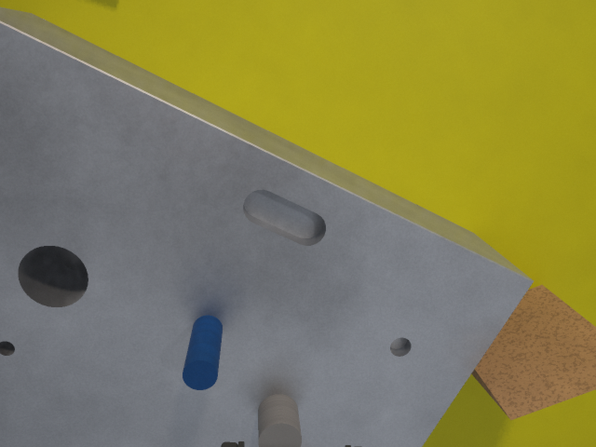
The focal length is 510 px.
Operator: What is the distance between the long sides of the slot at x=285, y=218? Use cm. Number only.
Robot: 1.3
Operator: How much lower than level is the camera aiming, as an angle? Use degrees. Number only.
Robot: 71
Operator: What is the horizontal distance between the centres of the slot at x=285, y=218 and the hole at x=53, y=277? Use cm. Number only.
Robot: 8.5
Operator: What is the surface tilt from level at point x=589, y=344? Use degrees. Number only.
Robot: 90
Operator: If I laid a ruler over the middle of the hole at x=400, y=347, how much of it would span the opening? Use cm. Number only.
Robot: 0.9
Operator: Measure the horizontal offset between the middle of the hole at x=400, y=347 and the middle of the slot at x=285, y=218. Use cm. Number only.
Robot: 7.1
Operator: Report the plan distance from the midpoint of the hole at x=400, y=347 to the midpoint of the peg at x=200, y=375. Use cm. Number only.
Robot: 7.6
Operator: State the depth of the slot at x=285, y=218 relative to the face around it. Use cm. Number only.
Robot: 0.8
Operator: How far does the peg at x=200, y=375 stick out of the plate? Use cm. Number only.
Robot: 3.0
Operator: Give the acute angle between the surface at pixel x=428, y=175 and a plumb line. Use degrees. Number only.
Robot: 90
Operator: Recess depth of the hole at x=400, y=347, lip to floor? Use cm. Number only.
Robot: 0.6
